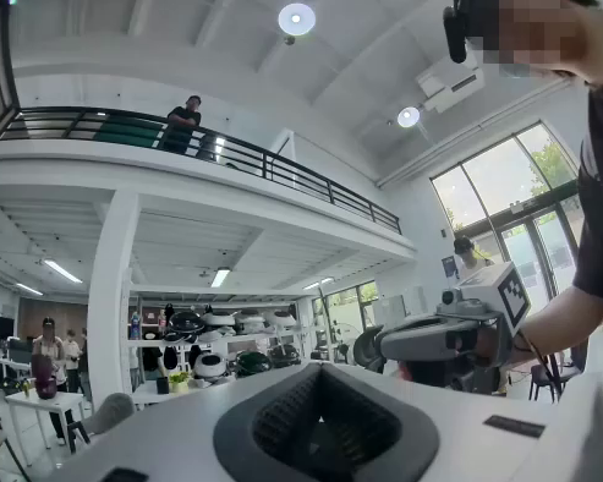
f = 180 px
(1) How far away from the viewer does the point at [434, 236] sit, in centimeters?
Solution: About 386.0 cm
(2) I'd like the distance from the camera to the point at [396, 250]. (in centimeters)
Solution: About 361.2 cm
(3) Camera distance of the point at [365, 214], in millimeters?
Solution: About 3915 mm
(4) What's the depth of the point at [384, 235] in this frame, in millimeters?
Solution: About 3362 mm
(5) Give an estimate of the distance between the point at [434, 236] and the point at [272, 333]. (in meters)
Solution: About 4.284 m
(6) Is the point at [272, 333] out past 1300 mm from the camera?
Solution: Yes
